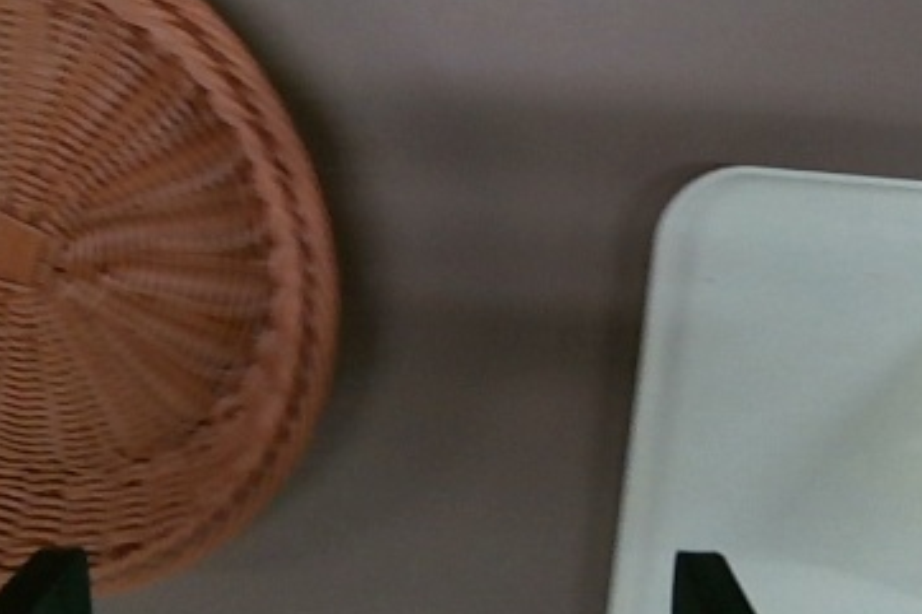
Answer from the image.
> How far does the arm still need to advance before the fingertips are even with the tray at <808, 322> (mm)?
247
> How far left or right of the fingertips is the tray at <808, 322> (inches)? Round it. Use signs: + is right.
6
